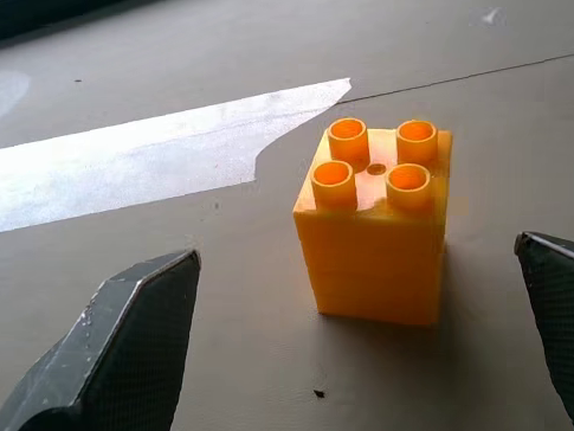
Can you measure the surface at (440, 18) to the surface at (257, 415)? Round it.
Answer: approximately 22 centimeters
Estimate how far the surface at (379, 104) lies from the surface at (302, 110) in the physical scene. Round it.
Answer: approximately 3 centimeters
What depth does the camera see the surface at (302, 110) at? Round it.
Answer: approximately 21 centimeters
Please report the distance between the lens and the surface at (257, 415). Round it.
Answer: approximately 11 centimeters
Between the surface at (440, 18) and the surface at (562, 128), which is at greater depth?
Answer: the surface at (440, 18)
Looking at this photo, what's the depth of the surface at (379, 104)? Round it.
Answer: approximately 20 centimeters
Can you see whether the surface at (39, 57) or the surface at (78, 192) is farther from the camera?
Answer: the surface at (39, 57)
